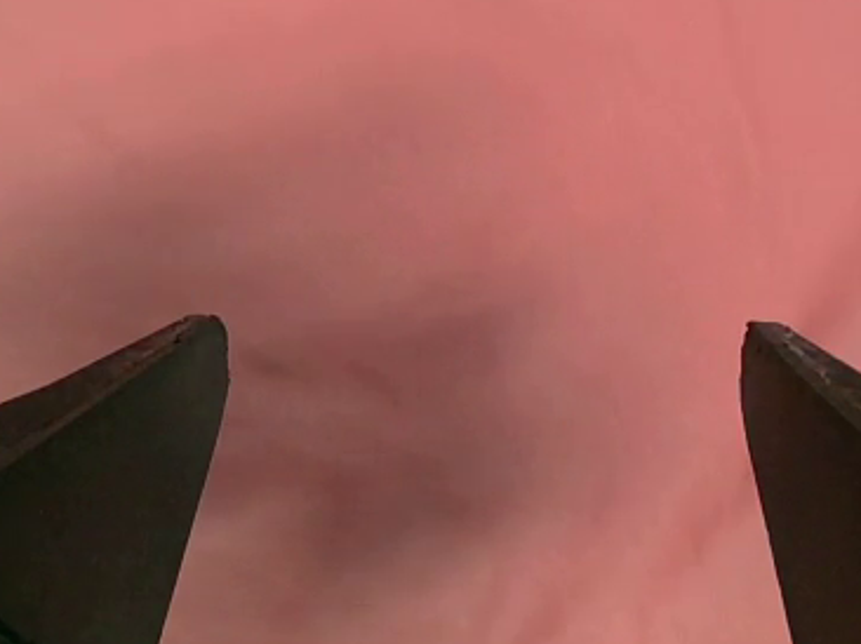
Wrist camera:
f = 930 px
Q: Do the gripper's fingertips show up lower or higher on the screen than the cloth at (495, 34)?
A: In the camera image, the gripper's fingertips appear lower than the cloth at (495, 34).
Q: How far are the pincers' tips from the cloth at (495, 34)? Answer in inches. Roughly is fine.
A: About 4 in from the cloth at (495, 34).
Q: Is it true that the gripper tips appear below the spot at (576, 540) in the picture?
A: No.
